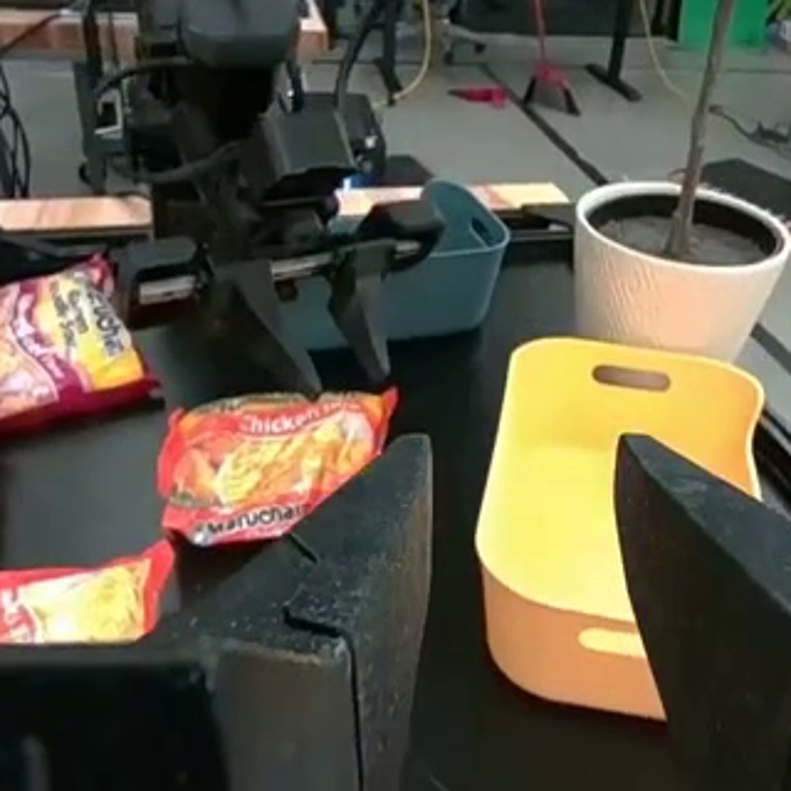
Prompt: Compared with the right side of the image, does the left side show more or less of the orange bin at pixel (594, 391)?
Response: Less

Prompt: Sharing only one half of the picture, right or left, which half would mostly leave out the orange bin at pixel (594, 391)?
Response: Left

